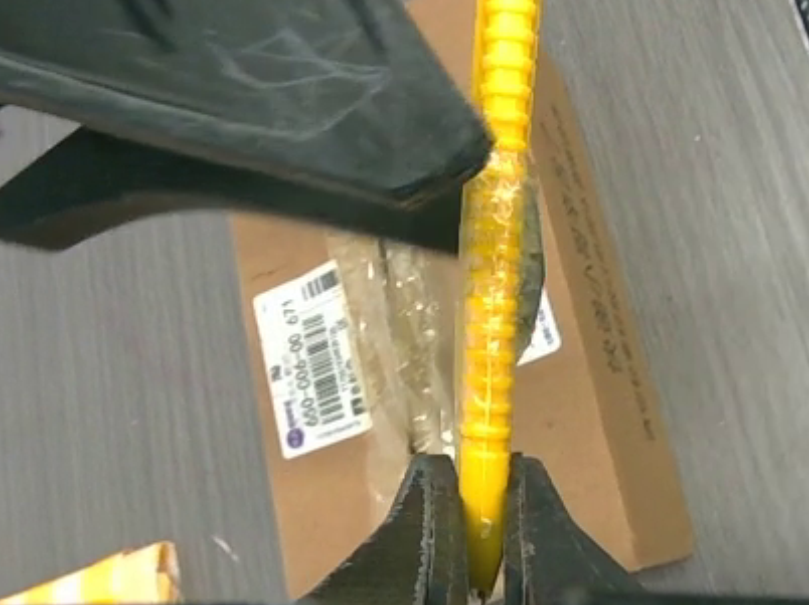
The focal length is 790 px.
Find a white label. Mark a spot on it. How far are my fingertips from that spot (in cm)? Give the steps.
Where the fingertips would meet: at (483, 475), depth ≈ 14.9 cm
White label: at (304, 328), depth ≈ 33.5 cm
Forward = object depth - fingertip depth = 33.5 - 14.9 = 18.6 cm
Right of the fingertips ≈ -8.0 cm
Down from the fingertips ≈ -3.9 cm
Total distance = √(forward² + right² + down²) = √(18.6² + (-8.0)² + (-3.9)²) = 20.6 cm
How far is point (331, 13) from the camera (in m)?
0.09
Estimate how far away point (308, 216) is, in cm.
16.1
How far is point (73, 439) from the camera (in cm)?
52.5
